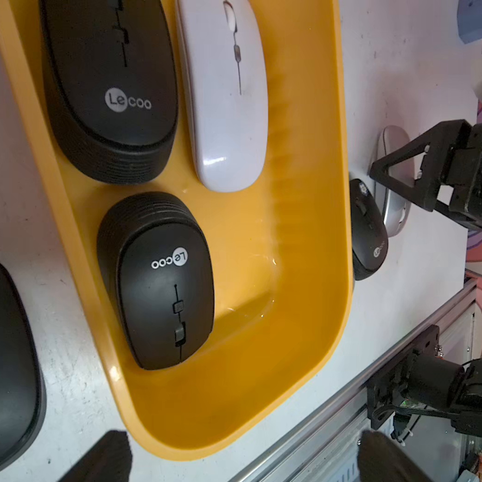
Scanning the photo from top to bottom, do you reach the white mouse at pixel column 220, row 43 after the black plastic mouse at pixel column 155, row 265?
no
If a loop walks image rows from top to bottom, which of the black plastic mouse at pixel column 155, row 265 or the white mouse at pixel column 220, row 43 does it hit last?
the black plastic mouse
